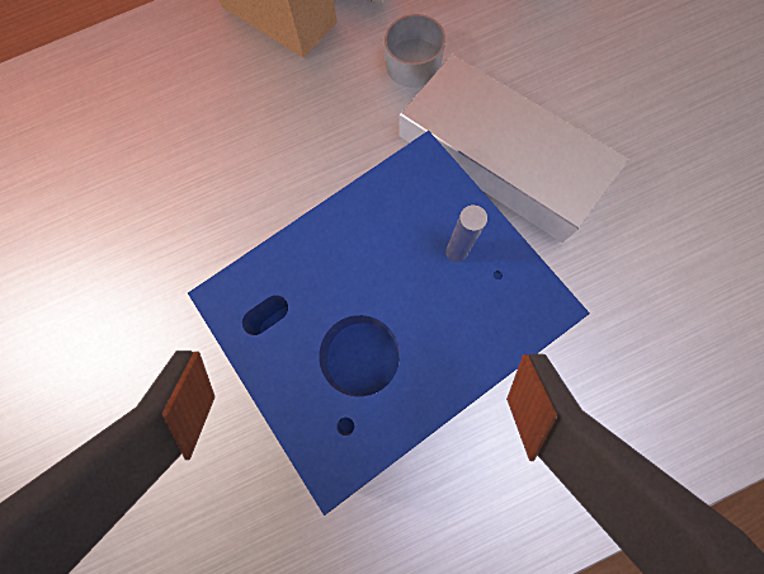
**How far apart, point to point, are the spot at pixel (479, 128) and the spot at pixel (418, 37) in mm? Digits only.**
103

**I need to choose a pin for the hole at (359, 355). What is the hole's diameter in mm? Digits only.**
41

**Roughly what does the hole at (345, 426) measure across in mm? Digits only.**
9

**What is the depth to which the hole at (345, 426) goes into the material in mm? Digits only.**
12

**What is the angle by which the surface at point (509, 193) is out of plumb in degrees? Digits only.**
1

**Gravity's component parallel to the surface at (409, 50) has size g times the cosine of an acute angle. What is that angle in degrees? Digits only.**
90

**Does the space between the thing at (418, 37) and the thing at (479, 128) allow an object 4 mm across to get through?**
Yes

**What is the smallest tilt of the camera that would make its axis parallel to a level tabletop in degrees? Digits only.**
75

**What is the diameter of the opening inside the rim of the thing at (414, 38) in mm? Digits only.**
40

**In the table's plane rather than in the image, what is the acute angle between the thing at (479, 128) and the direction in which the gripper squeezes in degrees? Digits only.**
38

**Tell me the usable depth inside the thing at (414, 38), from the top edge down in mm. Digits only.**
18

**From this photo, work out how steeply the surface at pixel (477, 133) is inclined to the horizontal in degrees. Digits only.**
0

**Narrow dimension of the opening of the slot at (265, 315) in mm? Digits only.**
14

